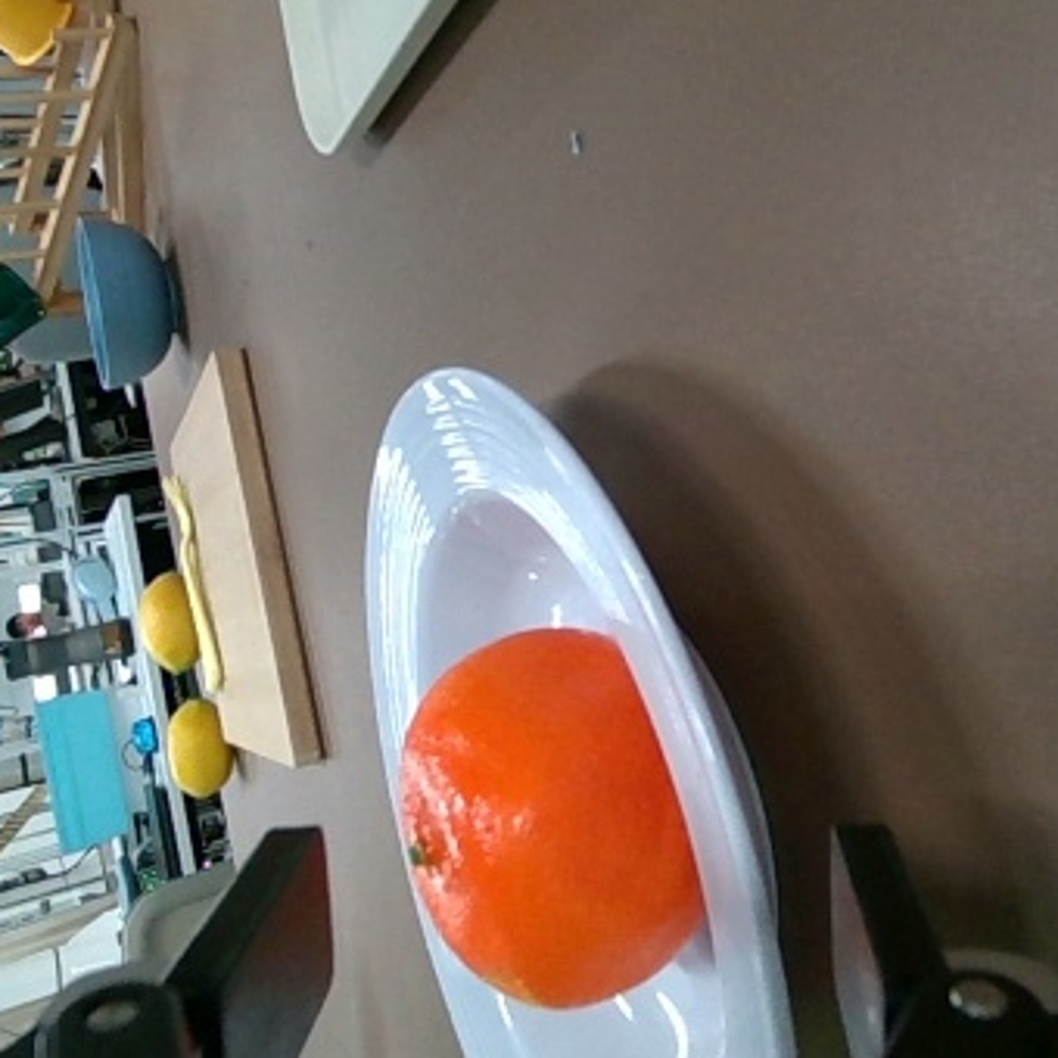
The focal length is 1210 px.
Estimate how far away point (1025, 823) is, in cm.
17.7
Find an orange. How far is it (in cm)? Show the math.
Pixel: (543, 823)
Opposite edges: (482, 649), (599, 1000)
Size in pixels = √((599 − 482)² + (1000 − 649)²) = 370 px
Real size ≈ 7.0 cm
Distance = focal length × real size ÷ size in pixels = 1210 × 7.0 ÷ 370 = 22.9 cm
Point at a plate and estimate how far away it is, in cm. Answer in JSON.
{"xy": [496, 533], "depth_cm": 29.7}
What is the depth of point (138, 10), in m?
0.87
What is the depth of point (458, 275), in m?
0.35
